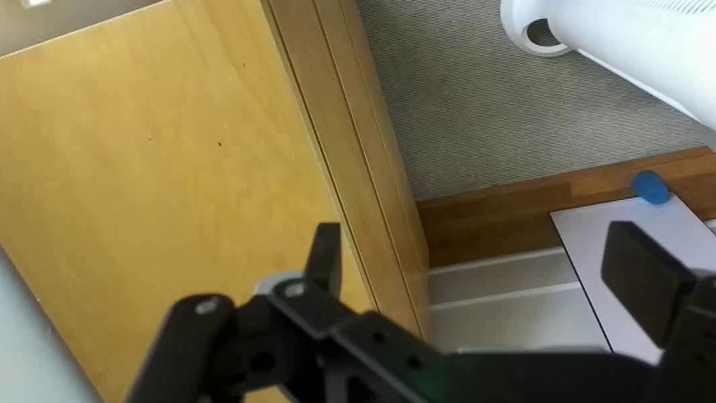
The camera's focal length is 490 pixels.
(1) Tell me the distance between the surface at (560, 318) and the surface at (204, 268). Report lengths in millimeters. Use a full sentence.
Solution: The surface at (560, 318) and the surface at (204, 268) are 847 mm apart.
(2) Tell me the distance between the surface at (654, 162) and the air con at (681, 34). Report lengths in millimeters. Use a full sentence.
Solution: The surface at (654, 162) and the air con at (681, 34) are 1035 mm apart.
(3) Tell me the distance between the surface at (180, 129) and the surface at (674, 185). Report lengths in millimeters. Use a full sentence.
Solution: The surface at (180, 129) and the surface at (674, 185) are 1345 mm apart.
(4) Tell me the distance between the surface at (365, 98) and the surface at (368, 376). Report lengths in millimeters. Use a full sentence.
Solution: The surface at (365, 98) and the surface at (368, 376) are 948 mm apart.
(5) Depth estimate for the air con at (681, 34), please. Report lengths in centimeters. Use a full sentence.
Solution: The air con at (681, 34) sits 44.4 cm from the camera.
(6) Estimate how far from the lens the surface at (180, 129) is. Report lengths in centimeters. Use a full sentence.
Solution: Along the camera's viewing axis, the surface at (180, 129) is 60.9 cm out.
